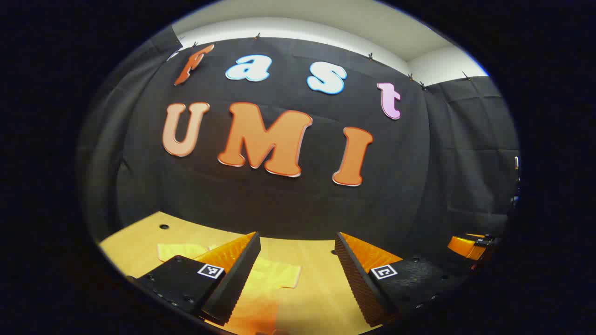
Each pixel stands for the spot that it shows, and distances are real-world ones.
* **distance between pixel (x=265, y=95) and pixel (x=271, y=191):** 0.509 meters
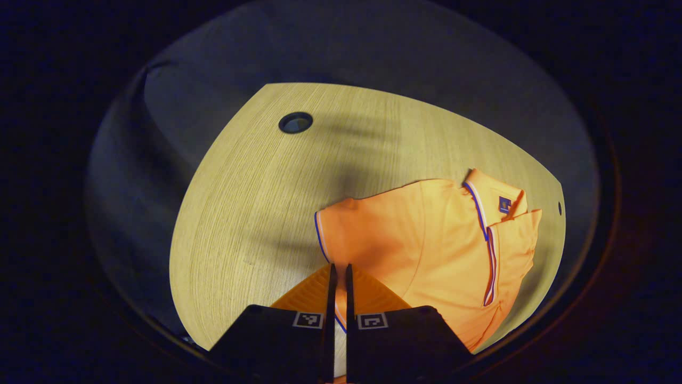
* **distance between pixel (x=425, y=237) and pixel (x=237, y=99):** 0.524 meters
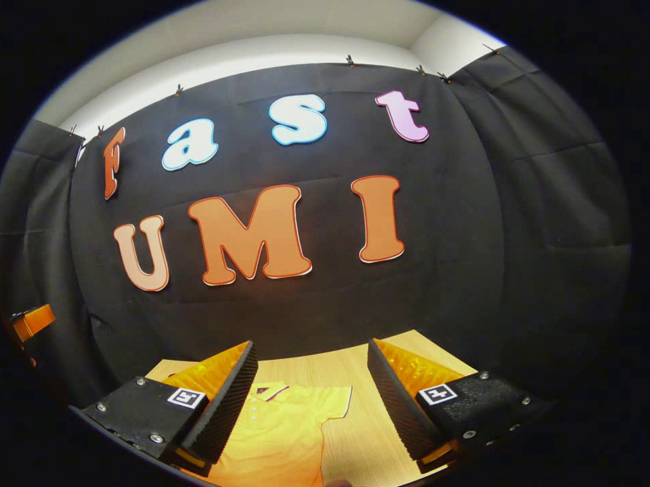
* **distance between pixel (x=351, y=107) and pixel (x=248, y=246):** 0.615 meters
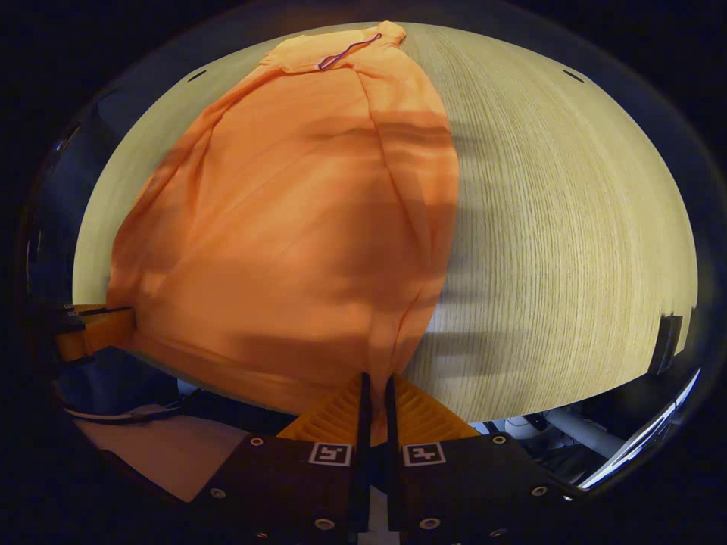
* **distance between pixel (x=408, y=412) and pixel (x=487, y=149):** 0.182 meters
